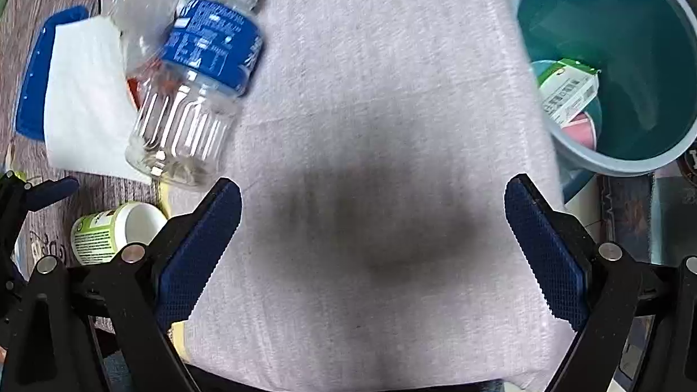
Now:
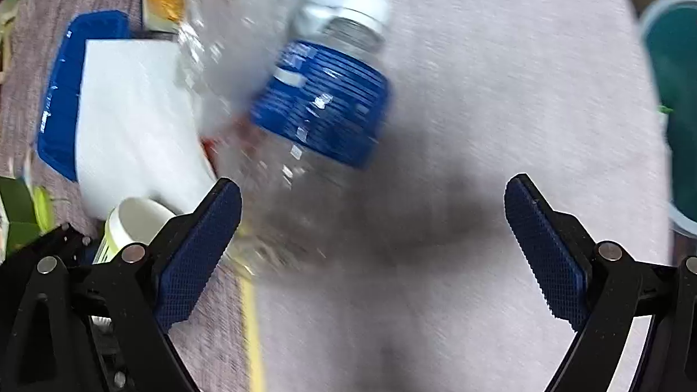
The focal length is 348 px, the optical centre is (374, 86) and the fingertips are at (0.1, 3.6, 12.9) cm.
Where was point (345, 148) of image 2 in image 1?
[215, 66]
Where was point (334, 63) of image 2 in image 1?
[211, 9]
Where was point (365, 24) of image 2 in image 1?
out of view
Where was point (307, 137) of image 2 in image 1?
[188, 59]
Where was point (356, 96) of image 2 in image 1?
[225, 31]
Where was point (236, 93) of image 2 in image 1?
[148, 38]
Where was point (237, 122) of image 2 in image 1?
[151, 61]
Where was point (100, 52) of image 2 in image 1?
[65, 33]
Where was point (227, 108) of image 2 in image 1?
[143, 51]
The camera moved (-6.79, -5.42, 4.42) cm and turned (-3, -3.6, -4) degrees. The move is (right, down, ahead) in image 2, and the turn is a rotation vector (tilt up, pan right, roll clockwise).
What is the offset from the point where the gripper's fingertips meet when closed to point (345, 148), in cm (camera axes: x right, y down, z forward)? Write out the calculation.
Match in image 1: (215, 66)
Lens distortion: small
Corrected for the turn = (215, 66) rotated by (3, 3.6, 4) degrees = (242, 38)
Disparity in y = 38 - 148 = -110 px
Pixels from centre = 38 - 86 = -48 px
Depth = (focal length × move down - pixels from centre × move ahead) / disparity = (348 × (-5.42) - (-48) × 4.42) / (-110) = (-1886.16 - (-212.16)) / (-110) = -1674 / (-110) = 15.2 cm
Right of the camera = (x - centre x) × depth / focal length = (345 - 374) × 15.2 / 348 = -1.3 cm
Down from the camera = (y - centre y) × depth / focal length = (148 - 86) × 15.2 / 348 = 2.7 cm
Offset = (right, down, depth) - fingertips = (-1.3, 2.7, 15.2) - (0.1, 3.6, 12.9) = (-1.4, -0.9, 2.3) cm
Would closing now pinch that exact spot? no
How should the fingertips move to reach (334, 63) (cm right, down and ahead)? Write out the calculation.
Match in image 1: (211, 9)
Lens distortion: too large to triangulate
Estimated depth ≈ 15.5 cm
Right of the camera = (x - centre x) × depth / focal length = (334 - 374) × 15.5 / 348 = -1.8 cm
Down from the camera = (y - centre y) × depth / focal length = (63 - 86) × 15.5 / 348 = -1.0 cm
Offset = (right, down, depth) - fingertips = (-1.8, -1.0, 15.5) - (0.1, 3.6, 12.9) = (-1.9, -4.6, 2.6) cm
Would closing now pinch that exact spot? no
